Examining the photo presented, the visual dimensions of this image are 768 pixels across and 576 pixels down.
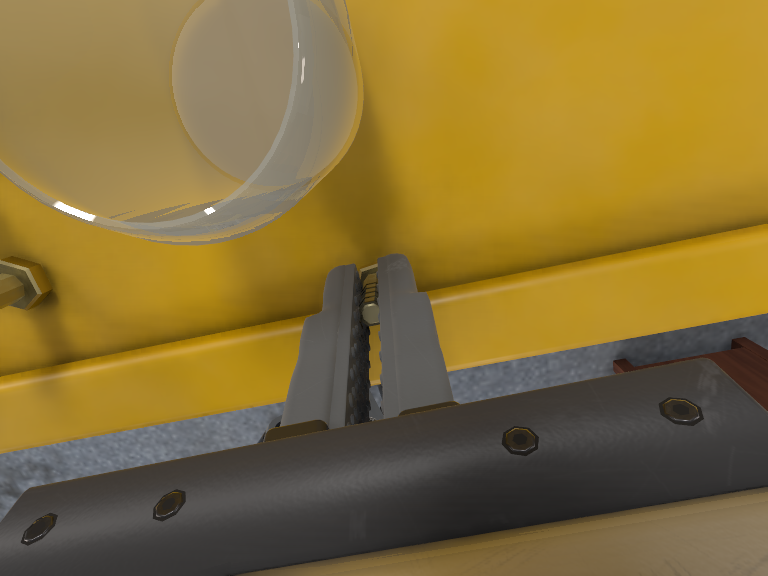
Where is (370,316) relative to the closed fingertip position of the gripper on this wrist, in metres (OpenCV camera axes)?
(0.000, 0.010, -0.021)

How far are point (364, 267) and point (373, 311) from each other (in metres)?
0.032

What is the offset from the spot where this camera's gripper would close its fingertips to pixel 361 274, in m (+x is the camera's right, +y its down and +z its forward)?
(-0.004, -0.004, 0.006)

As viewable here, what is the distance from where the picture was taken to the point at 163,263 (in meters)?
0.171

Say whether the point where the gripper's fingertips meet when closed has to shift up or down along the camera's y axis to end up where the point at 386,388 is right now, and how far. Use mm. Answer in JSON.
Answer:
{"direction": "down", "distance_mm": 23}

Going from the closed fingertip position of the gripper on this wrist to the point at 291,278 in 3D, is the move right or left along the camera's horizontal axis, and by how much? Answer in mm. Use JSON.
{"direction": "left", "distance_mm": 34}

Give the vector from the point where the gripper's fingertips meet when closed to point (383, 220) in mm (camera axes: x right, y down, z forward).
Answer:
(4, -25, 12)

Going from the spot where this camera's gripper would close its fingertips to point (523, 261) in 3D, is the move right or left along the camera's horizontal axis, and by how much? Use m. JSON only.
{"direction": "right", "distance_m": 0.059}

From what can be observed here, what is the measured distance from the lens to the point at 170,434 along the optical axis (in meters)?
1.483

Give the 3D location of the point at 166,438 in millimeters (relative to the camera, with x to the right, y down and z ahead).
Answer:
(-758, 525, 1489)

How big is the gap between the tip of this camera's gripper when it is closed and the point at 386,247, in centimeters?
2.2

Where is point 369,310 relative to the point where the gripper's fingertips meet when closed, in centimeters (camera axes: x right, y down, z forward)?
(-0.1, 0.8, -2.2)

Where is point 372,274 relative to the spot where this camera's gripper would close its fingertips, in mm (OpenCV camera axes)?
(0, -3, 4)

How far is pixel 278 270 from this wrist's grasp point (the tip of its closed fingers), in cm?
4.3

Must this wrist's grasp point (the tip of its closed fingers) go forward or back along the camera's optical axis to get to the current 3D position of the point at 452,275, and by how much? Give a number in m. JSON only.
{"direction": "forward", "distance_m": 0.019}

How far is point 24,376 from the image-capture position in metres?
0.179

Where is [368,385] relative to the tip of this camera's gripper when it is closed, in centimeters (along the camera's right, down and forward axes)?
(0.0, 2.8, -3.4)

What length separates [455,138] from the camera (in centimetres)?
15.4
